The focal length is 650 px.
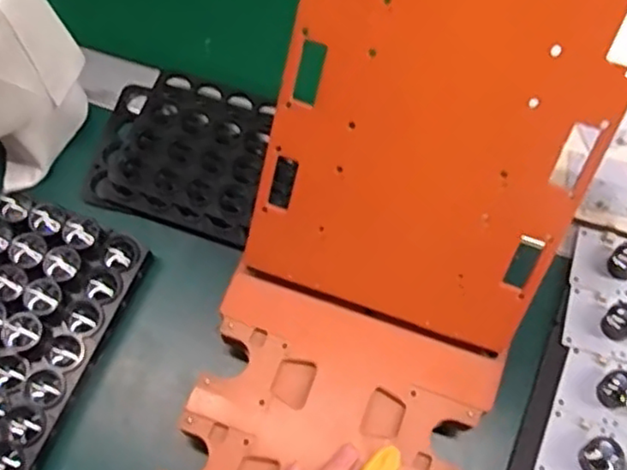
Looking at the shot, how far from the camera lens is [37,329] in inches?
14.88

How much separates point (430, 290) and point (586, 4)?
15.6cm

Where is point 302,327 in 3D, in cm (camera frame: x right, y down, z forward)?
(-0.6, 5.6, 38.1)

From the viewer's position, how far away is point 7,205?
40.5 cm

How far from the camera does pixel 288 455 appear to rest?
1.143ft

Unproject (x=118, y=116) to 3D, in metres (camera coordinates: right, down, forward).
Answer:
(-0.141, -0.085, 0.480)

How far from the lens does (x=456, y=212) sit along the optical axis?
1.126 feet

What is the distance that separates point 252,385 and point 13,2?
0.26 metres

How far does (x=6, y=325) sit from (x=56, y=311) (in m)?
0.03

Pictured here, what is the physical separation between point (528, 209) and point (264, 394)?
17.5 cm

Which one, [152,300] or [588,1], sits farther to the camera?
[152,300]

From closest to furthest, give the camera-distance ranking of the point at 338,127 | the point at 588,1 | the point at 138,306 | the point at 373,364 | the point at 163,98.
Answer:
the point at 588,1
the point at 338,127
the point at 373,364
the point at 138,306
the point at 163,98

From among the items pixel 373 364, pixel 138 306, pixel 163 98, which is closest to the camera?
pixel 373 364

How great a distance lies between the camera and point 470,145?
12.98 inches

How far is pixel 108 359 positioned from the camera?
1.339ft

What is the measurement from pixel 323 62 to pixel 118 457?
255 millimetres

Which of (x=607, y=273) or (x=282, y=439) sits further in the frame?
(x=607, y=273)

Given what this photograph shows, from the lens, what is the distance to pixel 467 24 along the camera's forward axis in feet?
1.02

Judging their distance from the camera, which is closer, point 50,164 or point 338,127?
point 338,127

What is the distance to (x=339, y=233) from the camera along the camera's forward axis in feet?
1.19

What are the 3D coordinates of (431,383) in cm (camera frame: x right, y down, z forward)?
(6.8, 8.7, 36.9)

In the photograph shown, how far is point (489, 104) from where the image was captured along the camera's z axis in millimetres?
321

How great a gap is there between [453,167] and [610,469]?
0.660ft
